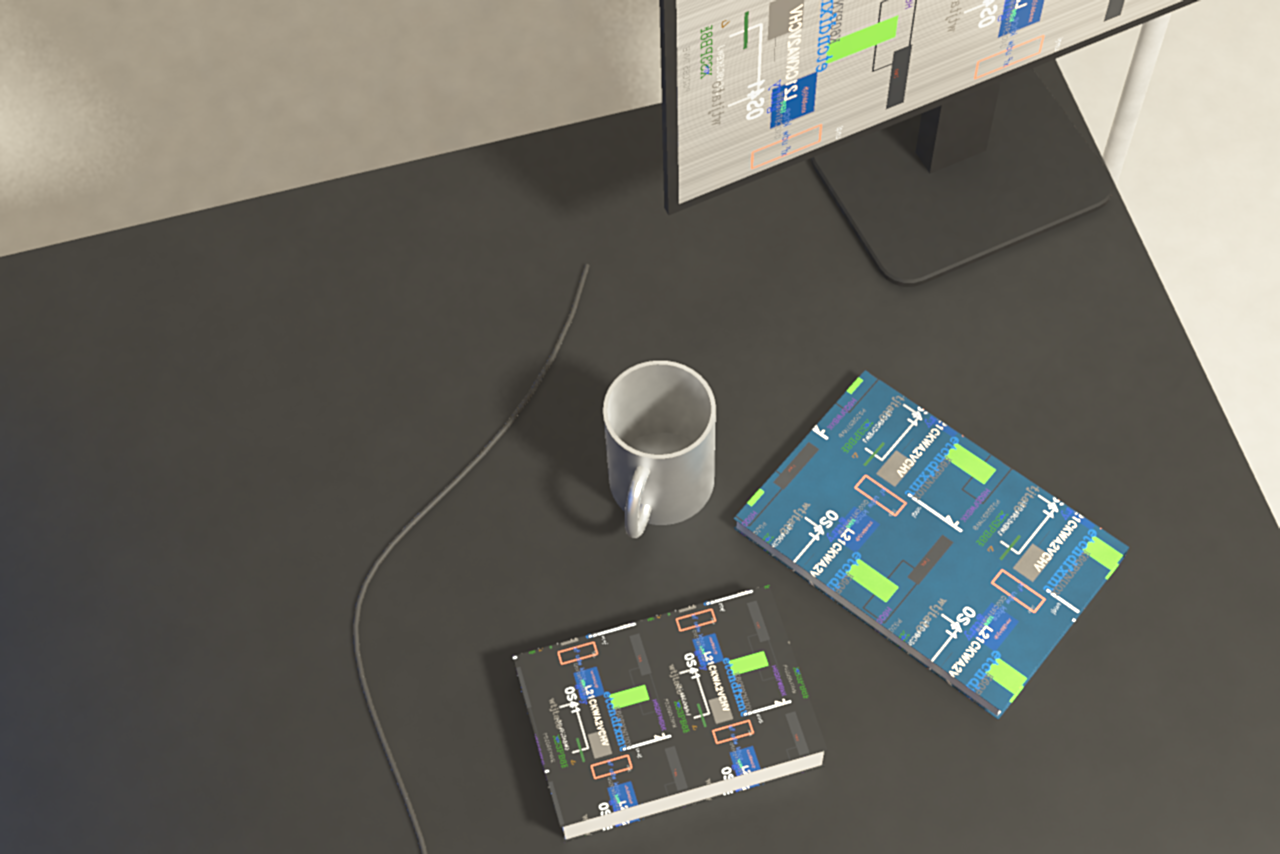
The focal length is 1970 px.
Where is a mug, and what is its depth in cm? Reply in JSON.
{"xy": [659, 426], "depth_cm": 156.0}
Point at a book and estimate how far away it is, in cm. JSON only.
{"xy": [931, 542], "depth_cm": 150.2}
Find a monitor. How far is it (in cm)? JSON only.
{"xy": [875, 76], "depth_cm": 149.7}
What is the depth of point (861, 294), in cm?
163.1
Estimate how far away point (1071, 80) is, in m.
2.657
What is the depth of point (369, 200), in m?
1.689
